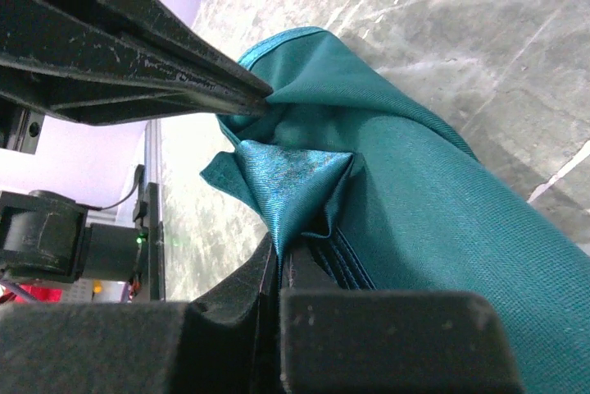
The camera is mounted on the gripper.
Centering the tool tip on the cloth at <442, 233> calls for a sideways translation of 5 cm to the right.
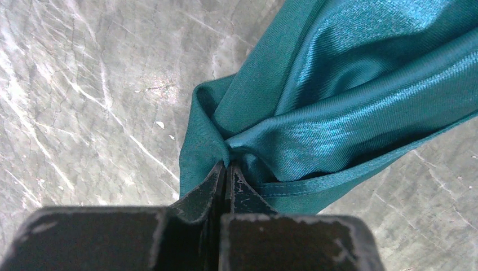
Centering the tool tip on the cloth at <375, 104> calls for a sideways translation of 6 cm to the right.
